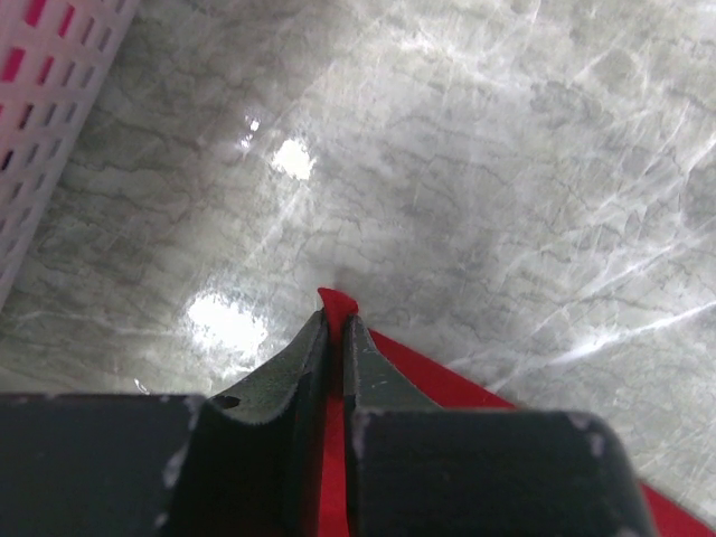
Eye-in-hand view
Camera-to-spot at pixel (461, 206) range?
Along the camera's viewing axis, the spot at pixel (461, 206) is 14.5 centimetres out.
Quick one: depth of the spot at pixel (269, 242)?
The camera depth at the spot at pixel (269, 242) is 14.7 centimetres.
If I'm looking through this camera, how far away is the spot at pixel (405, 394)?
Looking through the camera, the spot at pixel (405, 394) is about 8.2 centimetres away.
Checking: how far is the spot at pixel (53, 359) from my camera right now?
The range from the camera to the spot at pixel (53, 359) is 15.5 centimetres.
How far are the spot at pixel (461, 206) and the spot at pixel (53, 359) from each other?
The distance from the spot at pixel (461, 206) to the spot at pixel (53, 359) is 15.3 centimetres.
How far from the spot at pixel (527, 196) is the spot at pixel (276, 95)?
In the real scene, the spot at pixel (276, 95) and the spot at pixel (527, 196) are separated by 8.7 centimetres, point to point.
